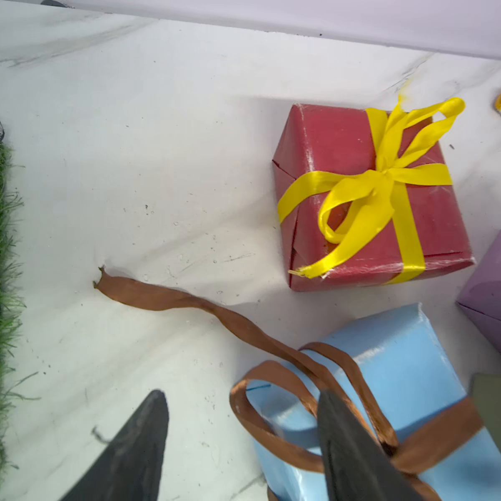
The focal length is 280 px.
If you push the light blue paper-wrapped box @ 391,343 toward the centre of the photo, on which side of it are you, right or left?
right
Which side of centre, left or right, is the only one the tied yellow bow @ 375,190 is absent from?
left
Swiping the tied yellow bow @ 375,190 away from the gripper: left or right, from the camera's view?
right
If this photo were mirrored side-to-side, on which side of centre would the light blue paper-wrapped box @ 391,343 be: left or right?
left
